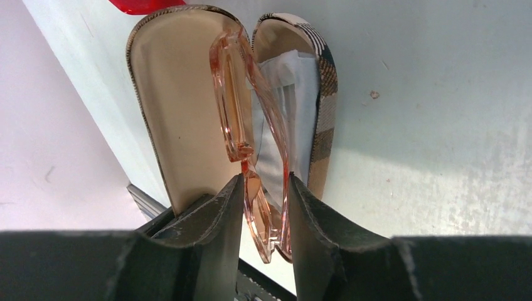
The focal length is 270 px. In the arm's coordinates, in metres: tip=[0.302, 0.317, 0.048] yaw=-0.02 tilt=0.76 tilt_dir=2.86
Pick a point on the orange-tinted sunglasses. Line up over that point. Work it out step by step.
Orange-tinted sunglasses: at (232, 95)
Where the gripper would land: (289, 162)
Error right in the image ≈ -0.038 m
Error up in the image ≈ 0.034 m
Image right, in the arm's axes = (cos(yaw), sin(yaw)) = (cos(-0.02), sin(-0.02)) = (1.000, -0.020)
Image up, in the arm's axes = (-sin(yaw), cos(yaw)) = (0.020, 1.000)
Move = error right × image right + error up × image up = -0.038 × (1.000, -0.020) + 0.034 × (0.020, 1.000) = (-0.037, 0.035) m
New position = tip + move = (0.302, 0.317) + (-0.037, 0.035) = (0.265, 0.352) m
Length of the move = √((-0.037)² + 0.035²) = 0.051 m
Lined up already (within 0.02 m)? 0.051 ≥ 0.02, so no
